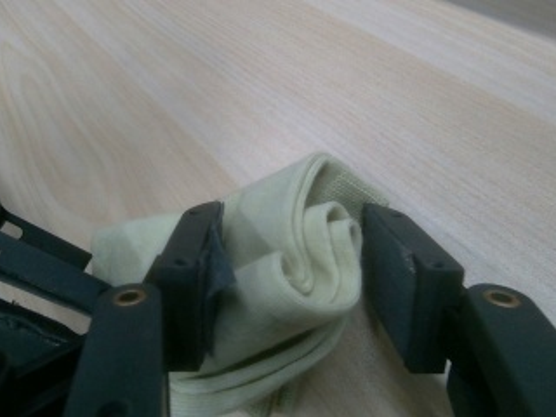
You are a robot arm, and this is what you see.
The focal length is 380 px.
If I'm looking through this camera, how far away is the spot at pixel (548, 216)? Depth: 0.109 m.
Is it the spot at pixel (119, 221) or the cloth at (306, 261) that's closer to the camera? The cloth at (306, 261) sits closer.
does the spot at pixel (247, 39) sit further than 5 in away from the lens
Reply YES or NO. YES
